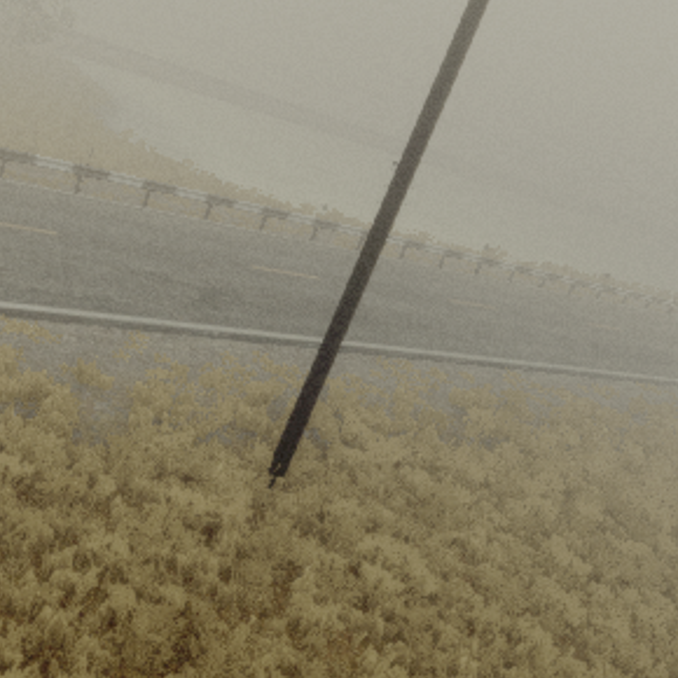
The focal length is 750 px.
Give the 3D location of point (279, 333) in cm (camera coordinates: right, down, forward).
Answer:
(-136, -19, 1677)

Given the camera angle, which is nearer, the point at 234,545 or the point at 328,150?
the point at 234,545

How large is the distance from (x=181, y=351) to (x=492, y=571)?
22.5 ft

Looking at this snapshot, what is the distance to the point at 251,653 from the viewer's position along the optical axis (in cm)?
871

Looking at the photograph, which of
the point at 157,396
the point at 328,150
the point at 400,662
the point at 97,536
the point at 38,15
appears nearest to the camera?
the point at 97,536

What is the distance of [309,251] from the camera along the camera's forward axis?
23.5 m

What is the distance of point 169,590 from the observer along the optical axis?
8.81 meters

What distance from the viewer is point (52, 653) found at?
7881 mm

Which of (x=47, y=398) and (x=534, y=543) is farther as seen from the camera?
(x=534, y=543)

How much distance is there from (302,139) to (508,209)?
18535 millimetres

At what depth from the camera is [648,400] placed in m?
23.6

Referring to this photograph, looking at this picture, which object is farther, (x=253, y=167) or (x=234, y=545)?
(x=253, y=167)

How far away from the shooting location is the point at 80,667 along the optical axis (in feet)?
24.7

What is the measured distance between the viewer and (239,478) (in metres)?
11.4

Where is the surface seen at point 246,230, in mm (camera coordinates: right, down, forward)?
(-2921, -3475, 23158)

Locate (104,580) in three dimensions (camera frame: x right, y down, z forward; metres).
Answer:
(-2.66, 2.69, 8.59)

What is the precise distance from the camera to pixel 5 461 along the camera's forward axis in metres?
9.29

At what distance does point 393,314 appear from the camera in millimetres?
20840

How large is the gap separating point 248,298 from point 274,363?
269 cm

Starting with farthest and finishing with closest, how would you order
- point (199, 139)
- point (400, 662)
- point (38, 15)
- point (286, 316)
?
point (199, 139) → point (38, 15) → point (286, 316) → point (400, 662)

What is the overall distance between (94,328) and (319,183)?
86.9 feet

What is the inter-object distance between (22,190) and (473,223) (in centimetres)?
3254

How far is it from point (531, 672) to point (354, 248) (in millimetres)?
18404
